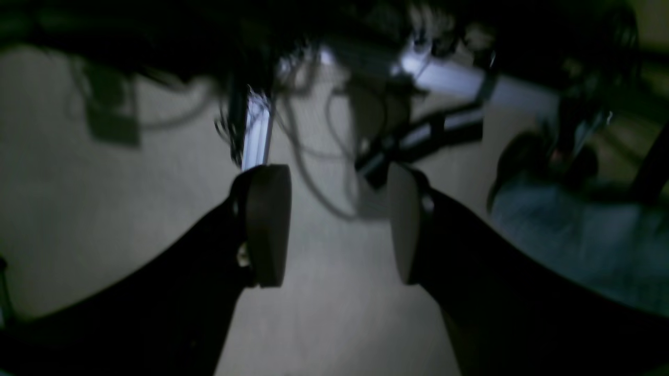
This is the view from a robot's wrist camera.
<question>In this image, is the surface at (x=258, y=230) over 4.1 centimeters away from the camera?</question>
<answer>Yes</answer>
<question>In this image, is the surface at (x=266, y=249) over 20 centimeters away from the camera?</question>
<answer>No</answer>
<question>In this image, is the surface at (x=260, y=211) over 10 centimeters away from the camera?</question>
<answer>No</answer>
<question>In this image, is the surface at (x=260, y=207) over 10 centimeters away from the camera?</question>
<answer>No</answer>
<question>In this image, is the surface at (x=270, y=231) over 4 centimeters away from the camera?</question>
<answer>Yes</answer>
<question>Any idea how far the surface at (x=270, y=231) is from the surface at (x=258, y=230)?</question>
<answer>Around 4 millimeters.</answer>
